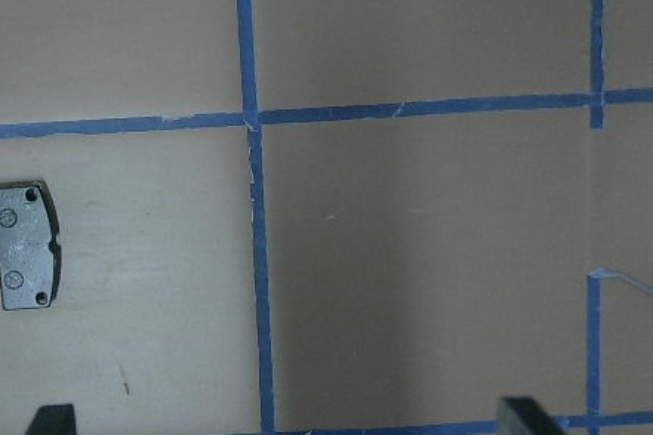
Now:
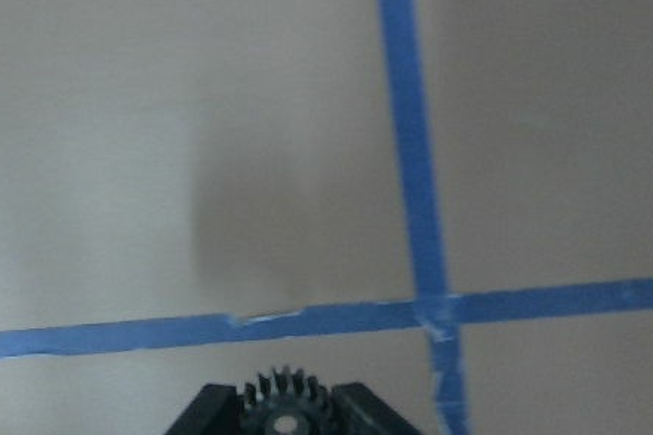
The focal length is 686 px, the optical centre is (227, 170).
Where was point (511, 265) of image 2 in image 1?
[285, 99]
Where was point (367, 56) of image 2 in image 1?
[228, 5]
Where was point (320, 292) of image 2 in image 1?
[204, 108]
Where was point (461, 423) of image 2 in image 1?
[263, 172]
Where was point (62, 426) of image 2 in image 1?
[82, 170]
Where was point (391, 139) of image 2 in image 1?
[237, 41]
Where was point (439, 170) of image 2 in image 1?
[256, 56]
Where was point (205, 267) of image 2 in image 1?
[154, 94]
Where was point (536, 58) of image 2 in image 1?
[296, 10]
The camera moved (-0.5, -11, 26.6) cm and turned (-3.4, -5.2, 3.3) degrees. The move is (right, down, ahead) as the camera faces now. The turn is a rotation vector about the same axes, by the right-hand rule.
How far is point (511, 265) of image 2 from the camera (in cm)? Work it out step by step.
Same point in image 1: (285, 99)
Lens distortion: small
With the camera's turn undone = (285, 99) rotated by (3.4, 5.2, -3.3) degrees = (344, 51)
Shift in y = 51 - 265 = -214 px
Pixels from centre = 51 - 170 = -119 px
Depth = (focal length * move down - pixels from centre * move ahead) / shift = (686 * (-11) - (-119) * 26.6) / (-214) = (-7546 - (-3165.4)) / (-214) = -4380.6 / (-214) = 20.5 cm
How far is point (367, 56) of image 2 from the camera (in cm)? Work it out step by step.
Same point in image 1: (228, 5)
Lens distortion: small
With the camera's turn undone = (228, 5) rotated by (3.4, 5.2, -3.3) degrees = (280, -41)
Shift in y = -41 - 56 = -97 px
Pixels from centre = -41 - 170 = -211 px
Depth = (focal length * move down - pixels from centre * move ahead) / shift = (686 * (-11) - (-211) * 26.6) / (-97) = (-7546 - (-5612.6)) / (-97) = -1933.4 / (-97) = 19.9 cm
